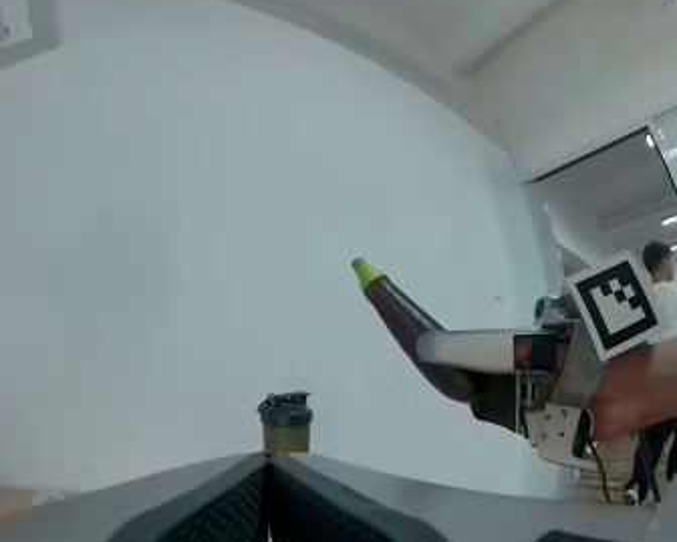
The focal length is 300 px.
Question: Find the depth of the surface at (472, 281). Measure in m. Roughly is fine. Just the number.
Answer: 1.3

Question: Work out how far the surface at (446, 152) is from the camera's viewpoint. Measure in m. Roughly is fine. Just the number.
Answer: 1.5

Question: How far do you reckon the surface at (111, 450) is from the eggplant at (397, 309) (m)? Roughly is fine. Just the number.
Answer: 0.6

Question: In this picture, how far from the camera is the surface at (434, 47) (m)? Roughly is fine. Just the number.
Answer: 2.4

Question: The eggplant at (397, 309) is how far from the camera (m)? Roughly is fine. Just the number.
Answer: 0.3

